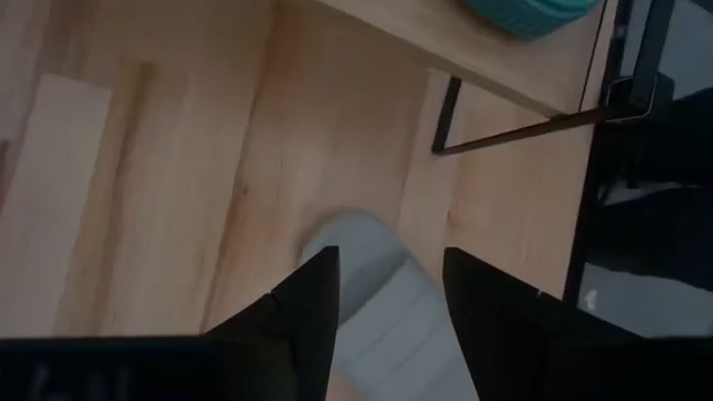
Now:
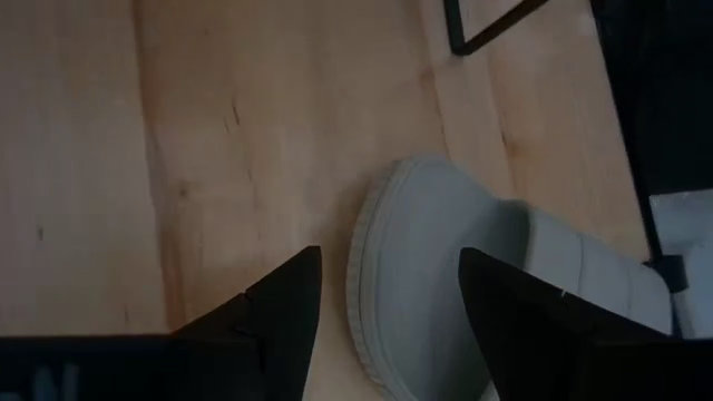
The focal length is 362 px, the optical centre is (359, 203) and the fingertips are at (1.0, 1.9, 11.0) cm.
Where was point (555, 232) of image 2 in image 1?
[408, 284]
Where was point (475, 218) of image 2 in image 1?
[378, 259]
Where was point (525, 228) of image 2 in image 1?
[393, 275]
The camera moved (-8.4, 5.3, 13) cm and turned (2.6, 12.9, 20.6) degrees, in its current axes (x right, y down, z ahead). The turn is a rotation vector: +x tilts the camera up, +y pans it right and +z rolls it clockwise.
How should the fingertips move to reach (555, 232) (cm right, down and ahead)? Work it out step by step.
In image 1: (408, 284)
Lens distortion: small
With the camera's turn undone = (408, 284) rotated by (-2.6, -12.9, -20.6) degrees = (356, 292)
Disparity in x = 356 - 555 = -199 px
Pixels from centre = 356 - 359 = -3 px
Depth = (focal length * move right - pixels from centre * move ahead) / disparity = (362 * (-8.4) - (-3) * 13) / (-199) = (-3040.8 - (-39)) / (-199) = -3001.8 / (-199) = 15.1 cm
Right of the camera = (x - centre x) * depth / focal length = (555 - 359) * 15.1 / 362 = 8.2 cm
Down from the camera = (y - centre y) * depth / focal length = (232 - 203) * 15.1 / 362 = 1.2 cm
Offset = (right, down, depth) - fingertips = (8.2, 1.2, 15.1) - (1.0, 1.9, 11.0) = (7.2, -0.7, 4.1) cm
If I closed now, would that point be between the fingertips? no
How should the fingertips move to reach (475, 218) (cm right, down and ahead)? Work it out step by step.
In image 1: (378, 259)
Lens distortion: small
With the camera's turn undone = (378, 259) rotated by (-2.6, -12.9, -20.6) degrees = (319, 280)
Disparity in x = 319 - 475 = -156 px
Pixels from centre = 319 - 359 = -40 px
Depth = (focal length * move right - pixels from centre * move ahead) / disparity = (362 * (-8.4) - (-40) * 13) / (-156) = (-3040.8 - (-520)) / (-156) = -2520.8 / (-156) = 16.2 cm
Right of the camera = (x - centre x) * depth / focal length = (475 - 359) * 16.2 / 362 = 5.2 cm
Down from the camera = (y - centre y) * depth / focal length = (218 - 203) * 16.2 / 362 = 0.7 cm
Offset = (right, down, depth) - fingertips = (5.2, 0.7, 16.2) - (1.0, 1.9, 11.0) = (4.2, -1.2, 5.2) cm
If I closed now, would that point be between the fingertips? no
